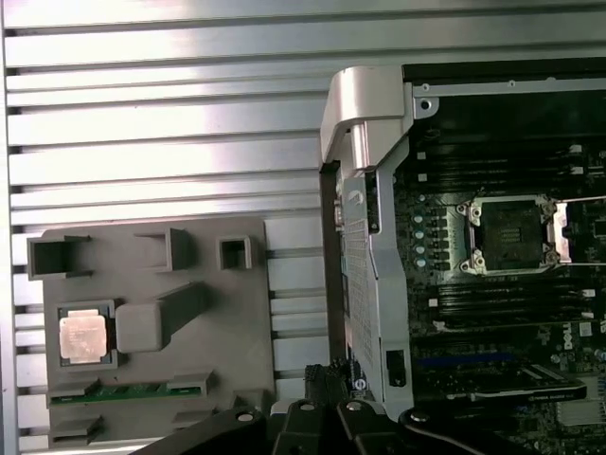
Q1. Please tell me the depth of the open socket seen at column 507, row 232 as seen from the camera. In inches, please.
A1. 14.1

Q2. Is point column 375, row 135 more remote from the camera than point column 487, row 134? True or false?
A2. False

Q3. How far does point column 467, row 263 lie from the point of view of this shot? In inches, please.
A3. 14.1

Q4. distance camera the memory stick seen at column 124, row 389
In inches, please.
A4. 13.8

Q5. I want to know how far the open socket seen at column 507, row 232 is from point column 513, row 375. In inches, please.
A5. 5.1

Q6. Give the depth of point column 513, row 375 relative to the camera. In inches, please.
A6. 12.1

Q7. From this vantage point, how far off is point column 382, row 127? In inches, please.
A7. 8.3

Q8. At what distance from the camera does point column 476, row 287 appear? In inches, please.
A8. 14.0

